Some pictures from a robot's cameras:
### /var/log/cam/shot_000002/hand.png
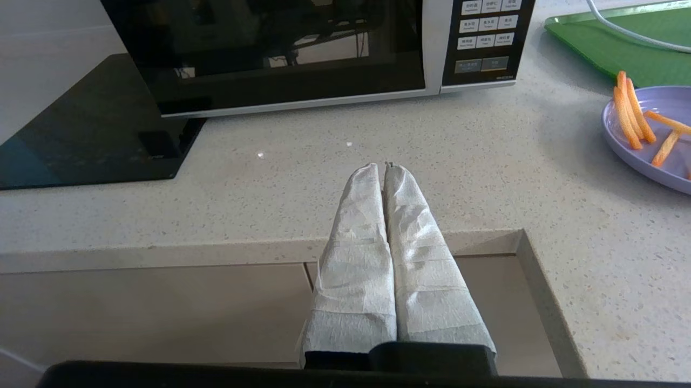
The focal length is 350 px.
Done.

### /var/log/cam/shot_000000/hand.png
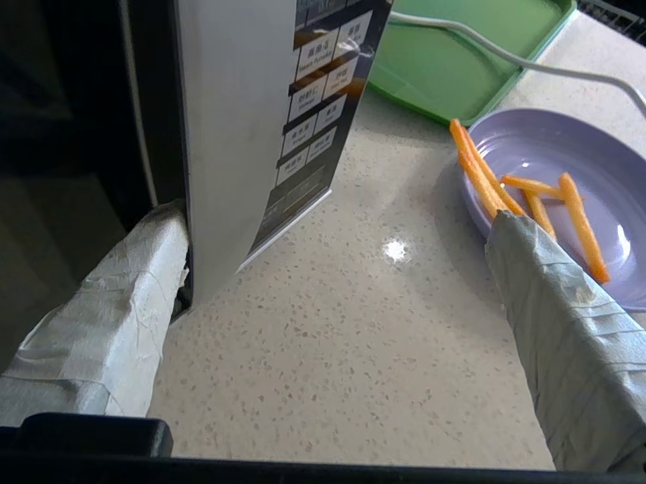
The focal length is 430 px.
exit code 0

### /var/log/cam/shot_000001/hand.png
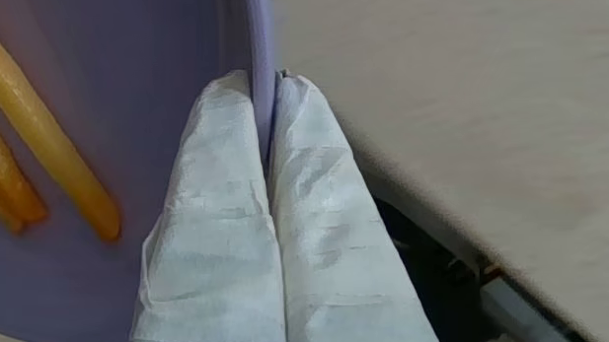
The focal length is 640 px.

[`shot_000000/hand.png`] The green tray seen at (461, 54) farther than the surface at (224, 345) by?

approx. 208 millimeters

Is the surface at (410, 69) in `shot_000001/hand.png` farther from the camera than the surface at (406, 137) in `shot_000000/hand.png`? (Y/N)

N

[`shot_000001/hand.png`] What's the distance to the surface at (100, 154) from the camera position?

approx. 174 millimeters

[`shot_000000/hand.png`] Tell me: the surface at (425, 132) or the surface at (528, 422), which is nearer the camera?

the surface at (528, 422)

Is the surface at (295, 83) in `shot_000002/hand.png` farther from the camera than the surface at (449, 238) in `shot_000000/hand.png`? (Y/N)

Y

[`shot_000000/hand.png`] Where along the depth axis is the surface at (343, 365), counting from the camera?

approx. 236 millimeters

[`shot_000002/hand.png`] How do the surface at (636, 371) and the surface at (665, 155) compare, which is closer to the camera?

the surface at (636, 371)

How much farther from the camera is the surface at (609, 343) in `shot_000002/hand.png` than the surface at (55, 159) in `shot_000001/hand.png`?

83 millimeters

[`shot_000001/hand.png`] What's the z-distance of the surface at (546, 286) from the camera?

approx. 269 millimeters

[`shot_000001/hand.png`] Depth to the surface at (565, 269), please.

approx. 264 millimeters

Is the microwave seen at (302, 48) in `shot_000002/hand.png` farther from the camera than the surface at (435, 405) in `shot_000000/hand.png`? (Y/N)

Y

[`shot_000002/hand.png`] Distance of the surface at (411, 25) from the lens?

approx. 407 millimeters

